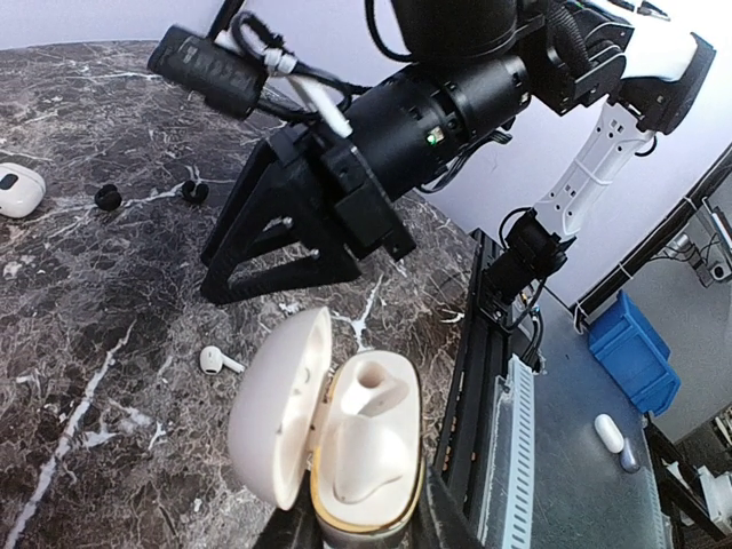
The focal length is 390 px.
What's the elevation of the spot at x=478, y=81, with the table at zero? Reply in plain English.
Relative to the table, the height of the spot at x=478, y=81 is 225 millimetres.
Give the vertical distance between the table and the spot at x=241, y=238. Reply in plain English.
The spot at x=241, y=238 is 111 millimetres above the table.
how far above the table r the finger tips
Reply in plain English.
The tool tip's height over the table is 140 millimetres.
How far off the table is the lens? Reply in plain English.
The lens's height over the table is 224 millimetres.
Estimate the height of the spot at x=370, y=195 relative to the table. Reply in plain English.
Measured up from the table, the spot at x=370, y=195 is at 162 millimetres.
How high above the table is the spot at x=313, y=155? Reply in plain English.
Relative to the table, the height of the spot at x=313, y=155 is 158 millimetres.
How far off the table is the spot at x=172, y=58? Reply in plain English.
The spot at x=172, y=58 is 171 millimetres above the table.
